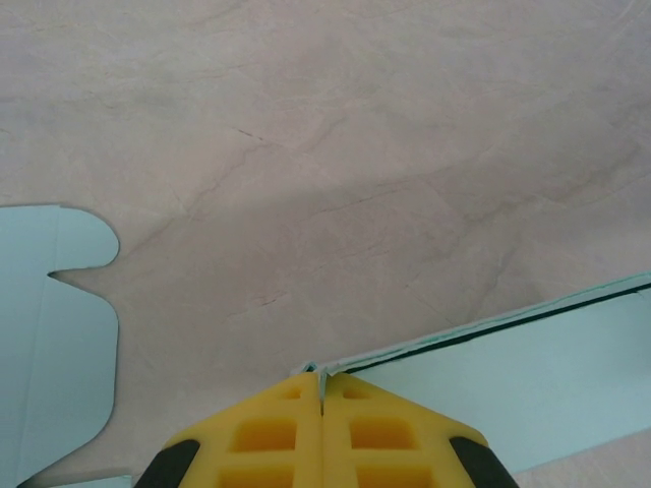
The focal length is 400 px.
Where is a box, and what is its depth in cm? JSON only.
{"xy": [51, 336], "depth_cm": 20.6}
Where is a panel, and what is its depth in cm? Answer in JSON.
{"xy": [529, 376], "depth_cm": 11.2}
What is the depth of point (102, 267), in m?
0.22
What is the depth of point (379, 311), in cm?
22.6
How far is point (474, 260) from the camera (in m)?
0.24
